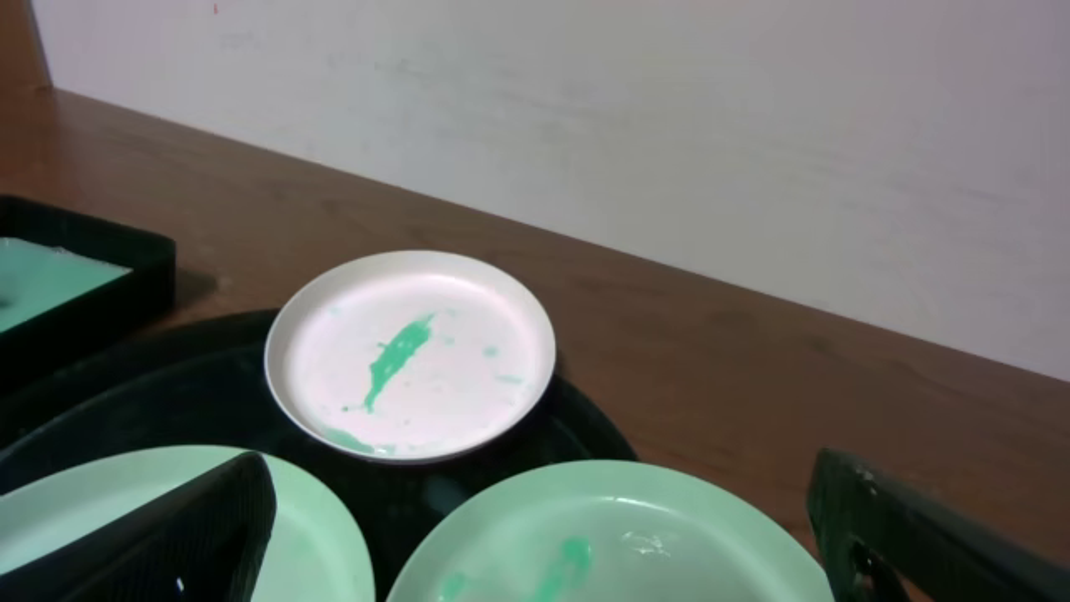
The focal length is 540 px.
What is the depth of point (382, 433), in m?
0.316
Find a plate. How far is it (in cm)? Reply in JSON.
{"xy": [410, 352], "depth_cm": 36.4}
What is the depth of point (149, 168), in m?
0.620
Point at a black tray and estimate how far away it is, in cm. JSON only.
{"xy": [169, 392], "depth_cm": 32.1}
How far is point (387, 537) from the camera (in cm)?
26.2
